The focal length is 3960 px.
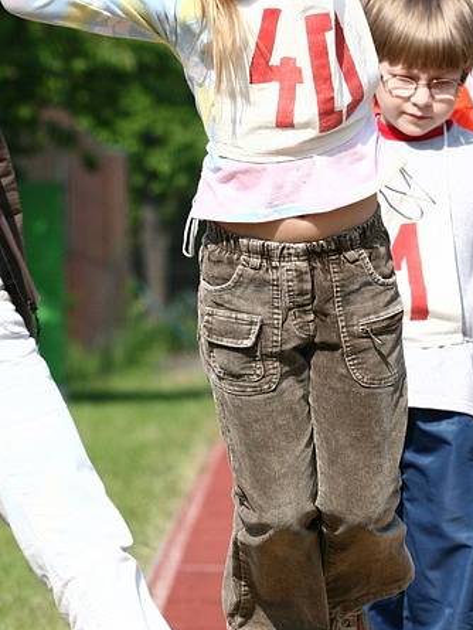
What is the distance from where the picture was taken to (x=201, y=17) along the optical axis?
8.76 meters

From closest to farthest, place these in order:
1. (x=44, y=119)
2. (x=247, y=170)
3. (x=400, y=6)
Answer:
(x=247, y=170), (x=400, y=6), (x=44, y=119)

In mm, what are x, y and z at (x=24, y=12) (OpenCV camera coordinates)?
(-455, -652, 8515)

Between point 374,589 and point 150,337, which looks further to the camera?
point 150,337

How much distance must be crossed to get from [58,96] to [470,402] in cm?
4136

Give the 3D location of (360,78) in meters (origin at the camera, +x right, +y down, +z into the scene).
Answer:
(0.27, -0.52, 8.78)

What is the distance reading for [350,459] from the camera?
9032 mm

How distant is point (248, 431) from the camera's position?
901 cm

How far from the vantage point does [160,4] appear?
344 inches

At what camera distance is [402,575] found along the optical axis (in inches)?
369

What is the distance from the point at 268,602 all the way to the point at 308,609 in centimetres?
10

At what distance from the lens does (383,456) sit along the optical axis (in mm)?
9055

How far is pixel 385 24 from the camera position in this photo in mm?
10376

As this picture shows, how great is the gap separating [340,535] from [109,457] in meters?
23.8

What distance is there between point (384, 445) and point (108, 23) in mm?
1159

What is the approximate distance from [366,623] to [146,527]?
14.8 m

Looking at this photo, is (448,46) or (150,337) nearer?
(448,46)

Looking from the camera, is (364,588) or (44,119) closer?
(364,588)

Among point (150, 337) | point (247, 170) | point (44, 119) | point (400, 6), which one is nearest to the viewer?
point (247, 170)

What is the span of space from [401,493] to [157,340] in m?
66.4

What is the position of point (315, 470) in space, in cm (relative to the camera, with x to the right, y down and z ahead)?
(18, 36, 914)

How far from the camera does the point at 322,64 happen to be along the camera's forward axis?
8.67m

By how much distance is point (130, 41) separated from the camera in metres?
50.4
